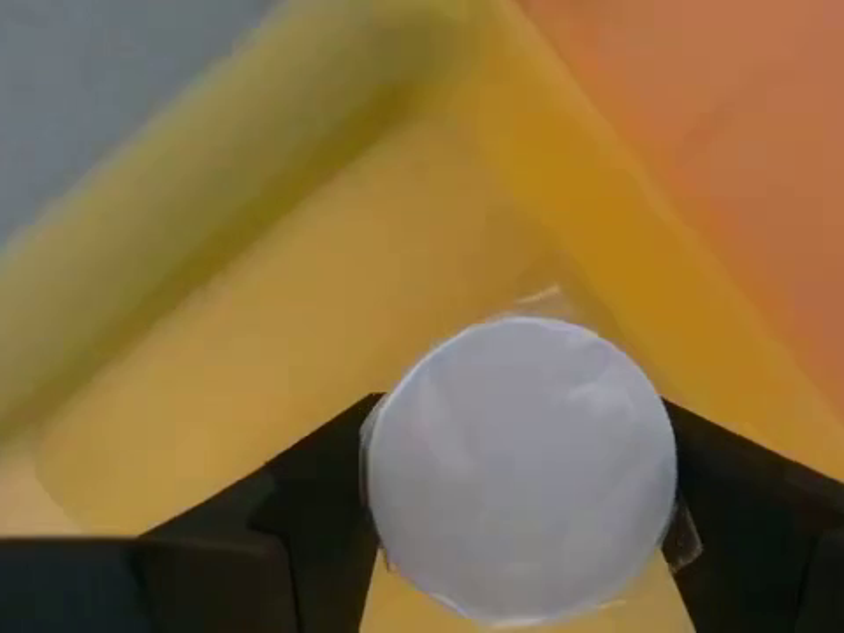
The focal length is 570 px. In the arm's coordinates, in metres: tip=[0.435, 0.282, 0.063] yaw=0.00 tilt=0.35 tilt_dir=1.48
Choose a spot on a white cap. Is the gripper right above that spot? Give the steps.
White cap: pixel (521, 445)
Spot straight below the gripper: (514, 421)
Offset right in the picture ≈ -0.002 m
Offset up in the picture ≈ 0.002 m
Picture right, in the arm's axes = (cos(yaw), sin(yaw)) = (cos(0.00), sin(0.00)) = (1.000, 0.000)
Picture up, in the arm's axes = (-sin(yaw), cos(yaw)) = (0.000, 1.000)
Move = offset right · picture right + offset up · picture up = -0.002 · (1.000, 0.000) + 0.002 · (0.000, 1.000) = (-0.002, 0.002) m
New position = tip + move = (0.435, 0.282) + (-0.002, 0.002) = (0.433, 0.284) m
Length of the move = √((-0.002)² + 0.002²) = 0.003 m
Lined up (within 0.02 m)? 0.003 < 0.02, so yes
